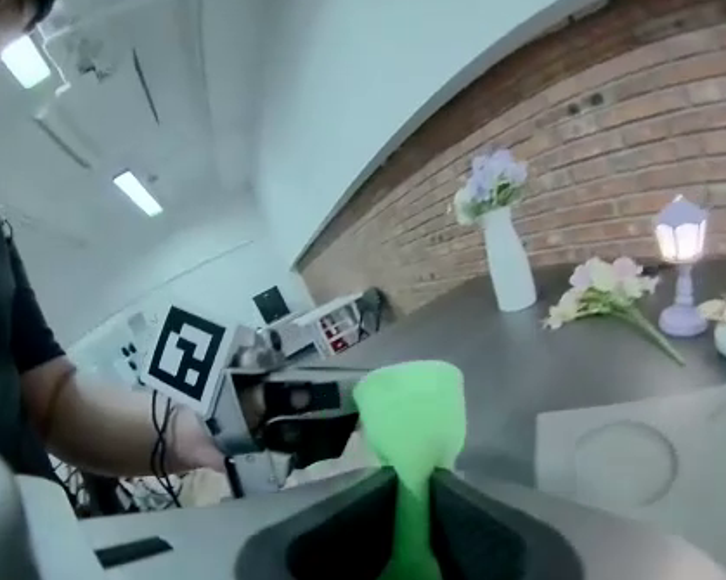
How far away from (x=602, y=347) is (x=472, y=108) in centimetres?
90.0

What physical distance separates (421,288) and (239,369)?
56.27 inches

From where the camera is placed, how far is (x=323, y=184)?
1.87 m

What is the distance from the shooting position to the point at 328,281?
3.21 metres

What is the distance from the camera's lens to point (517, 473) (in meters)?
0.18

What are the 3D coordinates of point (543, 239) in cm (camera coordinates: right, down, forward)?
(58.9, -19.1, 75.5)

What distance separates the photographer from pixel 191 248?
4.18 meters

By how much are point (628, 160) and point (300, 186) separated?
227.7 cm

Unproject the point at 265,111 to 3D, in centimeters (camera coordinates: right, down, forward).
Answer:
(-96.0, -171.3, 234.3)

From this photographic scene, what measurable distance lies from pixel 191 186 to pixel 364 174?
3.78 m

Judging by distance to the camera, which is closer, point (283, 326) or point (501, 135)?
point (501, 135)

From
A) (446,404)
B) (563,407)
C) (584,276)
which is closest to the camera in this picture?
(446,404)

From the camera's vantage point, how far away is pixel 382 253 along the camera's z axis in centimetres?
179.3

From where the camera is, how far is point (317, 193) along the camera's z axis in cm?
201.4

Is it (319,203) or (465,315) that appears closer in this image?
(465,315)

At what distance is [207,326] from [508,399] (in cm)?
34.2

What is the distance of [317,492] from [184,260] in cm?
504.7

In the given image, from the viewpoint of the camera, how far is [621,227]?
51.1 centimetres

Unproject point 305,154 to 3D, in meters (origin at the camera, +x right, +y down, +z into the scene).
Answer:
(-0.442, -1.011, 1.934)

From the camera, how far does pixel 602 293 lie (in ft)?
1.15

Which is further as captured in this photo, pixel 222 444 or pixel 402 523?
pixel 222 444

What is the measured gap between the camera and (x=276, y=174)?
2.84 m

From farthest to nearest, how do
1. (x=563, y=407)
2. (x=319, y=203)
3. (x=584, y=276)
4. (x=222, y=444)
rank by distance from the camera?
(x=319, y=203), (x=584, y=276), (x=563, y=407), (x=222, y=444)
